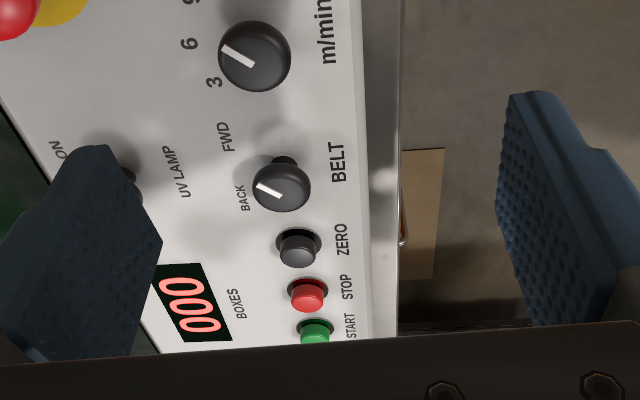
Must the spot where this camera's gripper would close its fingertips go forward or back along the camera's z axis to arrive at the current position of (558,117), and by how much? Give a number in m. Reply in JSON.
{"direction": "back", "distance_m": 0.028}

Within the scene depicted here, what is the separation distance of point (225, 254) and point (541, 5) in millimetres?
981

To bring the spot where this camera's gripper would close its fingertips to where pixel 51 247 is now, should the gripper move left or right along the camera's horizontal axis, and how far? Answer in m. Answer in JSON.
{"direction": "left", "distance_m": 0.051}

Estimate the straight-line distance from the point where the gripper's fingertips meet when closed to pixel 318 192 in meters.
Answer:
0.153

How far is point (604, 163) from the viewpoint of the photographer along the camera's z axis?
3.63 inches

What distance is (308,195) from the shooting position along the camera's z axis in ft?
0.842

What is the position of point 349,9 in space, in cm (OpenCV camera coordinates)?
(1.2, -7.9, 21.0)

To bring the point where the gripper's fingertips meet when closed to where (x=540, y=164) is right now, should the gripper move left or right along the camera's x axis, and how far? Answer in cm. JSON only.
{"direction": "right", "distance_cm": 4.4}

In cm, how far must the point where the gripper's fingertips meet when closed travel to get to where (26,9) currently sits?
12.8

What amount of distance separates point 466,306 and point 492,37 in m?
1.041

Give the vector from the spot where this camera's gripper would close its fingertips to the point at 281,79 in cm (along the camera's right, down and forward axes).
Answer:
(-1.4, -4.4, 7.8)

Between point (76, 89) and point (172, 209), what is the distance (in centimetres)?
8.6

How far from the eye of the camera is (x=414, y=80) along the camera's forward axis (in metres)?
1.165

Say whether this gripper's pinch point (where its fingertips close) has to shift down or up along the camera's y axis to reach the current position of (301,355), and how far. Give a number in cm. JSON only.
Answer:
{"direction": "down", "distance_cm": 2.6}

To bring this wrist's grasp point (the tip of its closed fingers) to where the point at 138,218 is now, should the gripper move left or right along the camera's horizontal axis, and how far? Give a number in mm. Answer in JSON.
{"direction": "left", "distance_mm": 47}

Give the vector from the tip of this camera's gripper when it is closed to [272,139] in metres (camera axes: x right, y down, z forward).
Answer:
(-0.022, -0.025, 0.127)

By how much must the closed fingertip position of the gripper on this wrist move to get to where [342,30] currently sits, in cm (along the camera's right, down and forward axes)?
(1.2, -6.7, 8.5)

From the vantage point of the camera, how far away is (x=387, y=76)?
0.300 m

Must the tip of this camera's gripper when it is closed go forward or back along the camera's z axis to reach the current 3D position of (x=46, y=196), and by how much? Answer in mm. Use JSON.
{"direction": "back", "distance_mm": 20}

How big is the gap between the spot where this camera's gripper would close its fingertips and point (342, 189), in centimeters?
15.2
